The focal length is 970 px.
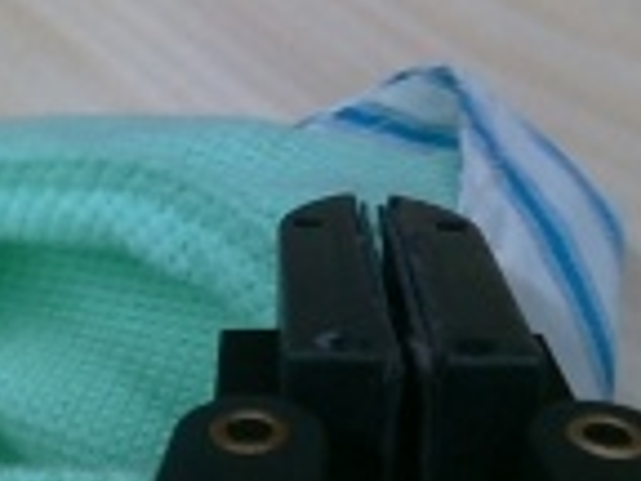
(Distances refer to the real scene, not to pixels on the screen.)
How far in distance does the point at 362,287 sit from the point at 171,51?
0.113 m

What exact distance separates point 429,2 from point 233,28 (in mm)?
40

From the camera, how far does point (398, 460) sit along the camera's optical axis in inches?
3.10

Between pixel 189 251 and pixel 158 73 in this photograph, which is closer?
pixel 189 251

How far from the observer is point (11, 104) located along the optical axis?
0.180 meters

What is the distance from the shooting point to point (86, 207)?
0.132 meters

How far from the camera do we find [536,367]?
7.4cm

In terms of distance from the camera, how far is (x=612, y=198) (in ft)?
0.570

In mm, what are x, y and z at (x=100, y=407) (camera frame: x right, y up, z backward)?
(-30, -23, -133)

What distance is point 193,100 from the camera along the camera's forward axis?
0.596 ft

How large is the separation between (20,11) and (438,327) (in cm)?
14.2

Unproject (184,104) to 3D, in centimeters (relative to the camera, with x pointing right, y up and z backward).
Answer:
(-2.6, 2.6, -18.1)

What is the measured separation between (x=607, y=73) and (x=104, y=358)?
0.361ft

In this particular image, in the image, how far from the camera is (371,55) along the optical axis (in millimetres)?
187

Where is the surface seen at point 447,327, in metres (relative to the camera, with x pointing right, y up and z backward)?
(0.010, -0.007, -0.078)

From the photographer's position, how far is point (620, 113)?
0.182m

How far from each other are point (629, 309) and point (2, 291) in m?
0.102

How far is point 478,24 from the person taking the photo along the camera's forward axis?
191 mm

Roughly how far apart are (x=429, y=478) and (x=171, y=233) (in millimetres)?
66
